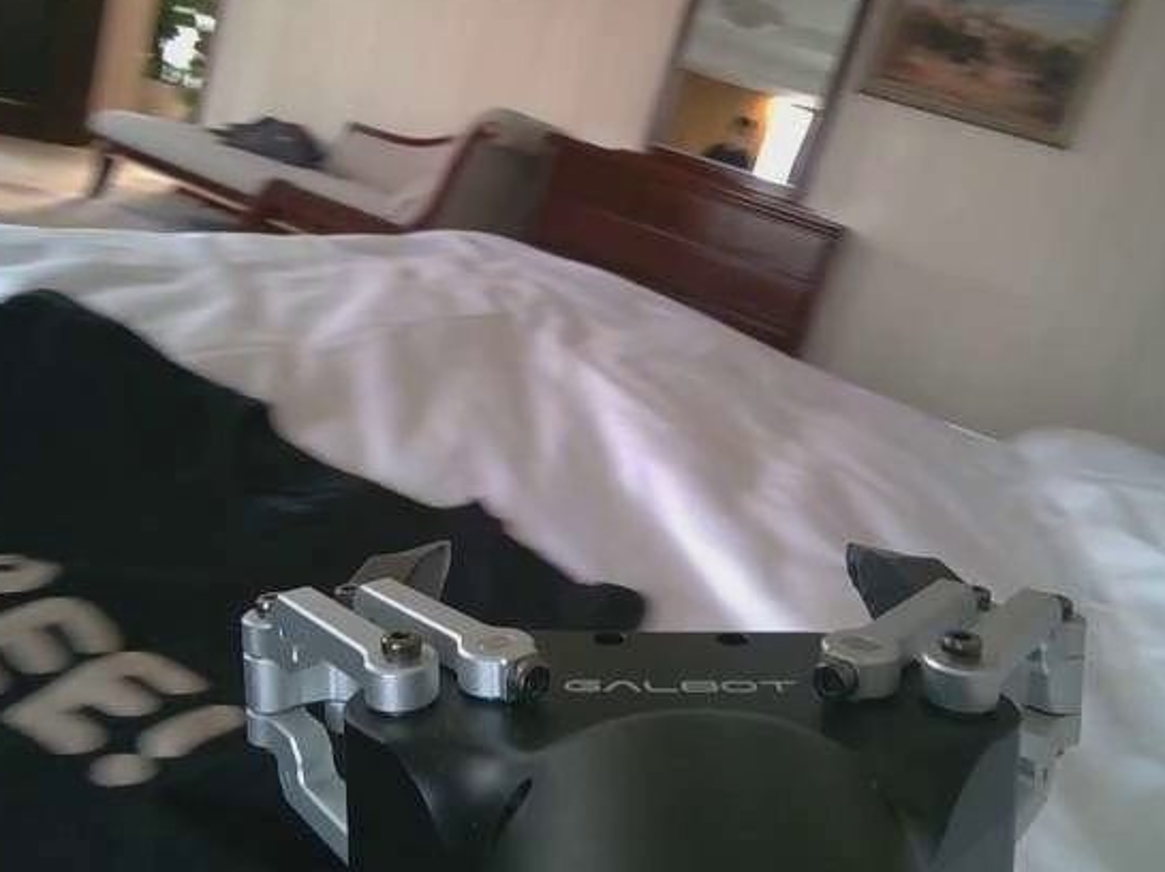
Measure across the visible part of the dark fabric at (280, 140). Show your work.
Physical span ~ 40.9 cm
Opposite edges: (232, 126), (323, 154)
Span in the image = sqrt((323 - 232)**2 + (154 - 126)**2) = 95 px
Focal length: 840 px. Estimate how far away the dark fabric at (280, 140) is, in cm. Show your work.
Depth = focal length * physical span / span in the image = 840 * 40.9 / 95 = 361.6 cm
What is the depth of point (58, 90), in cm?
435.6
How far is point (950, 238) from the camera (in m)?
3.17
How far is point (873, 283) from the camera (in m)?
3.28
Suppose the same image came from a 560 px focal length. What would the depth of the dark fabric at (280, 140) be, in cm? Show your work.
Depth = focal length * physical span / span in the image = 560 * 40.9 / 95 = 241.1 cm
